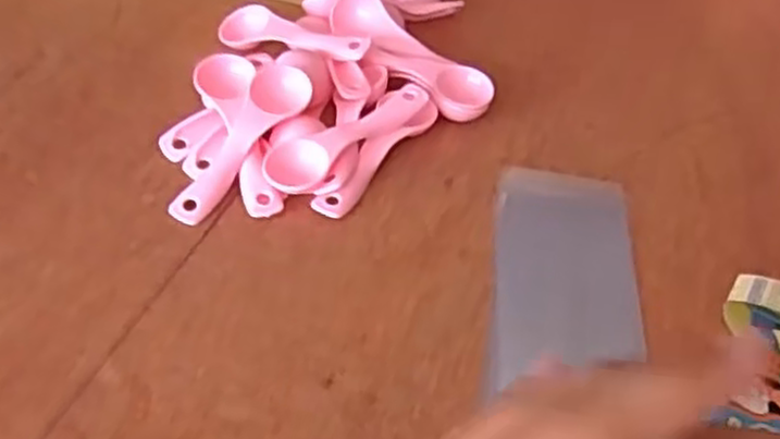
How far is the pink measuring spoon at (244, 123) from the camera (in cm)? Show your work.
Opposite edges: (300, 70), (170, 215)
True size across the view ≈ 10.9 cm
Apparent size = √((300 - 170)² + (215 - 70)²) = 195 px
Focal length ≈ 830 px
Depth = focal length · true size / apparent size = 830 · 10.9 / 195 = 46.4 cm
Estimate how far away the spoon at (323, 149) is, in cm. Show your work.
Opposite edges: (264, 177), (428, 101)
True size across the view ≈ 10.2 cm
Apparent size = √((428 - 264)² + (177 - 101)²) = 181 px
Depth = focal length · true size / apparent size = 830 · 10.2 / 181 = 46.8 cm
